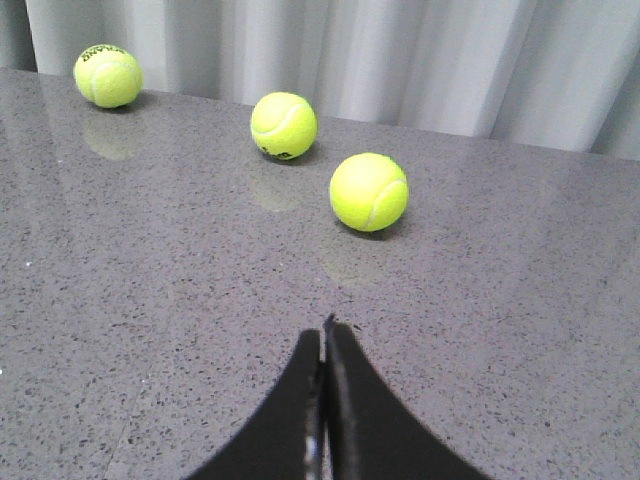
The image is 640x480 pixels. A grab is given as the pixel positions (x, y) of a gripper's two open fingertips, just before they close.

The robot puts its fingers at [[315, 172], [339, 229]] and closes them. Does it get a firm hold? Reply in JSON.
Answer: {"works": false, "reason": "slips"}

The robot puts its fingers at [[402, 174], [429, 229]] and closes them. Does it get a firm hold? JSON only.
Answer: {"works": false, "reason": "slips"}

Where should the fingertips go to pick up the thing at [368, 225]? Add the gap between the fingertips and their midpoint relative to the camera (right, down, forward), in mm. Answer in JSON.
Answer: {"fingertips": [[318, 196], [420, 201]], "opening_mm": 87, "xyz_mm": [44, -24, 407]}

